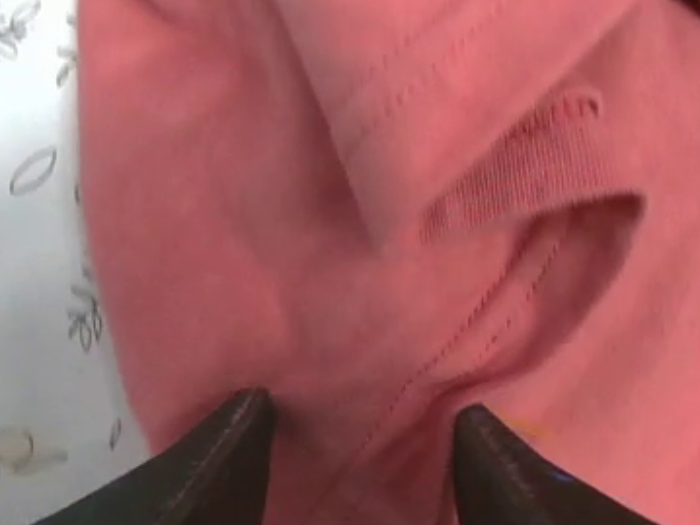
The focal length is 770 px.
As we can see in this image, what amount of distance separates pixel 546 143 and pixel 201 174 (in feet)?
0.210

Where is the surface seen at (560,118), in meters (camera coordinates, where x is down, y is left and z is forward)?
(-0.022, -0.032, 0.117)

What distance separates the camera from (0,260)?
0.152m

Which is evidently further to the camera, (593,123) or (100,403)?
(100,403)

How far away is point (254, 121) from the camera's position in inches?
5.55

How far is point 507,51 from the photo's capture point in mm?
110

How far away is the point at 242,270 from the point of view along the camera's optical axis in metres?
0.144

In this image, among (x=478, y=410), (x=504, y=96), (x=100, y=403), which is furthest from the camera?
(x=100, y=403)

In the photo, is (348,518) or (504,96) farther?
(348,518)

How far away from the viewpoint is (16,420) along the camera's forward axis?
0.513 ft

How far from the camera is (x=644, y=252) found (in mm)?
133

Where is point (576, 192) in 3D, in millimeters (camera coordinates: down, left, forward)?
(-10, -34, 115)

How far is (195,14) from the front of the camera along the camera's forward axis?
0.474ft

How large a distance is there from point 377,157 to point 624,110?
1.81 inches

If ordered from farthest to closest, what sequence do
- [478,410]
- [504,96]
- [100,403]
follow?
[100,403] → [478,410] → [504,96]

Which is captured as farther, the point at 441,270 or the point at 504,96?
the point at 441,270

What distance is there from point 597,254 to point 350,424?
5.4cm

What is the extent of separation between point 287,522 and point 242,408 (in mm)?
28

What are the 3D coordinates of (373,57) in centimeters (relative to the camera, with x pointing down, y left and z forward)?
(-2.8, -0.3, 10.7)

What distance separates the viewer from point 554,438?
14.1 centimetres

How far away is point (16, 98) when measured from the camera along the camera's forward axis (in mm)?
150

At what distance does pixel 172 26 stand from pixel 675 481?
135 mm
